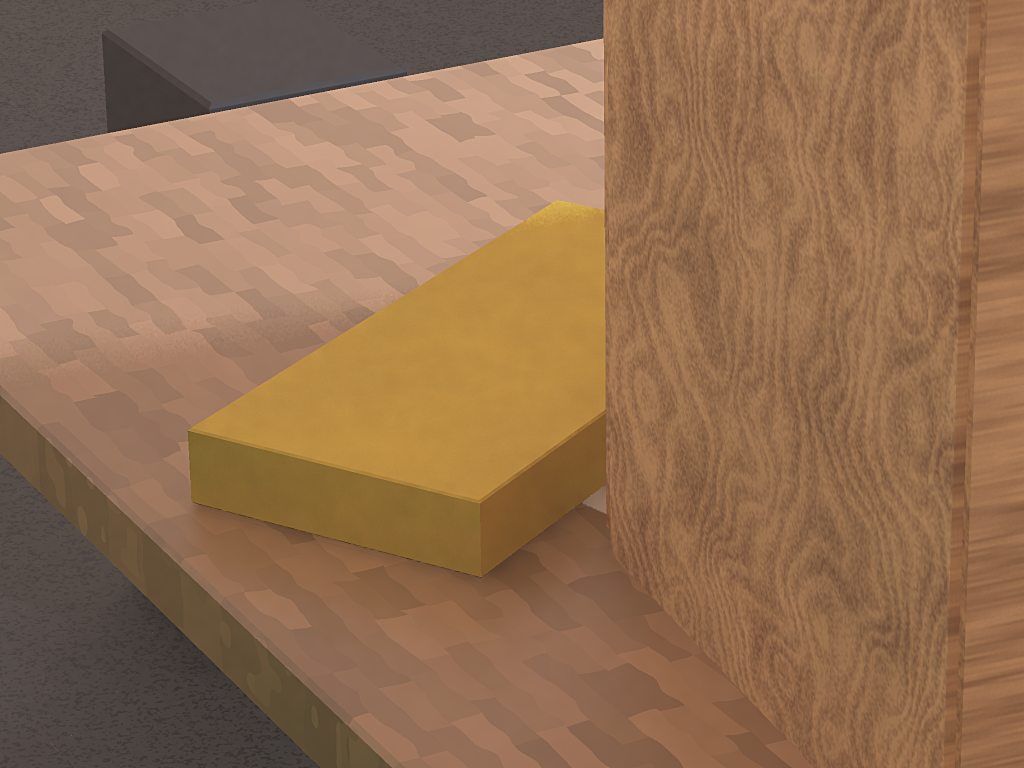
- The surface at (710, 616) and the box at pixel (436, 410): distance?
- ~0.16m
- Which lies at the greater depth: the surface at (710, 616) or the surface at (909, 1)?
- the surface at (710, 616)
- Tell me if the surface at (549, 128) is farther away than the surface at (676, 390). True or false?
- true
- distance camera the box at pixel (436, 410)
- ~1.39m
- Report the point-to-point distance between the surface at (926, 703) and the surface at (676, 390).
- ~0.18m
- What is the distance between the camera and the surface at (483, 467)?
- ~1.34m
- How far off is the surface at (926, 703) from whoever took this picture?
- ~1.13m
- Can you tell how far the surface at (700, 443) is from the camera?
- ~1.26m
